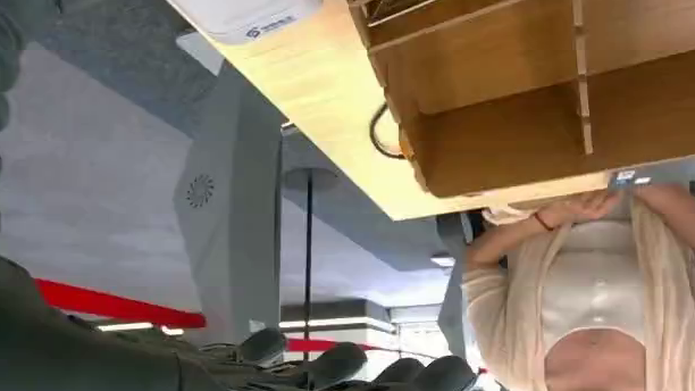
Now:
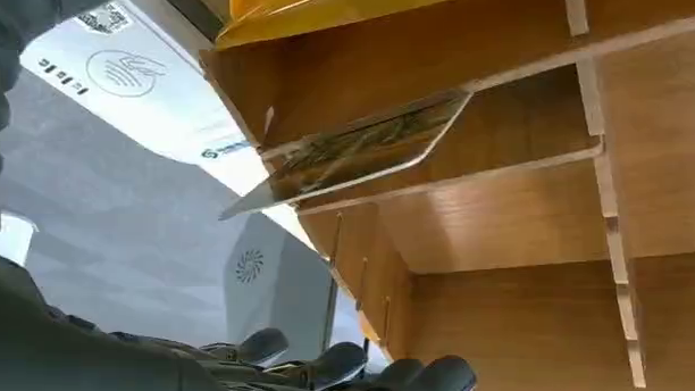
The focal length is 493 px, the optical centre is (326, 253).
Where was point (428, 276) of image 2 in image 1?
[434, 115]
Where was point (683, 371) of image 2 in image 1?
[610, 142]
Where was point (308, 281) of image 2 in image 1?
[257, 201]
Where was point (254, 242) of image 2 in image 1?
[204, 168]
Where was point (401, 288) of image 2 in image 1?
[418, 122]
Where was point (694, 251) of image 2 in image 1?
[614, 69]
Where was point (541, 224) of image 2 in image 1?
[518, 59]
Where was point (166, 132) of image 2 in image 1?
[224, 11]
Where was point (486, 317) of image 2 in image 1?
[480, 135]
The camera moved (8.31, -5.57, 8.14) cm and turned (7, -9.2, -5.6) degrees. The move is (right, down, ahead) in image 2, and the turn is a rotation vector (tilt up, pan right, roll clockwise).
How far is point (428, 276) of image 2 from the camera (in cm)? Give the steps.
In image 1: (434, 115)
Lens distortion: small
Corrected for the turn = (434, 115) rotated by (-7, 9.2, 5.6) degrees = (527, 188)
Parallax in x = 527 - 428 = 99 px
Pixels from centre = 527 - 326 = 201 px
Depth = (focal length × move right - pixels from centre × move ahead) / parallax = (493 × 8.31 - 201 × 8.14) / 99 = (4096.83 - 1636.14) / 99 = 2460.69 / 99 = 24.9 cm
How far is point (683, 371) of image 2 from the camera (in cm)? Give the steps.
In image 1: (610, 142)
Lens distortion: small
Corrected for the turn = (610, 142) rotated by (-7, 9.2, 5.6) degrees = (729, 230)
Parallax in y = 230 - 371 = -141 px
Pixels from centre = 230 - 253 = -23 px
Depth = (focal length × move down - pixels from centre × move ahead) / parallax = (493 × (-5.57) - (-23) × 8.14) / (-141) = (-2746.01 - (-187.22)) / (-141) = -2558.79 / (-141) = 18.1 cm
